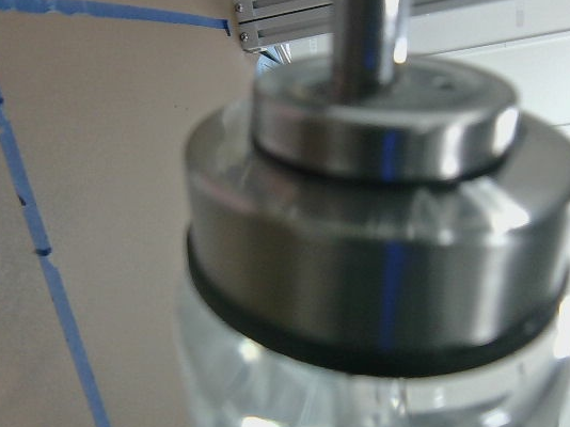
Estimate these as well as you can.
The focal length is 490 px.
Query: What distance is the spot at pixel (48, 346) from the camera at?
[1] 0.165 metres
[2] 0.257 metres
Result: 2
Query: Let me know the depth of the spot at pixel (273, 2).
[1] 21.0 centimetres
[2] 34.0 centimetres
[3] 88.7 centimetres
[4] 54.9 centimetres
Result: 4
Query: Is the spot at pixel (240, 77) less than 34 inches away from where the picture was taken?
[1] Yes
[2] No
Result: 1
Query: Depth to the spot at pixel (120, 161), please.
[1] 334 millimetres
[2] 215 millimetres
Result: 1
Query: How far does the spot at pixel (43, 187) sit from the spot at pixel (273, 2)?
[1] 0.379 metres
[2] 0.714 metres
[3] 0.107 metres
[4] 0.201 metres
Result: 1
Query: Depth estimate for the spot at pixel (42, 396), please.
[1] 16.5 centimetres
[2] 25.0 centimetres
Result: 2
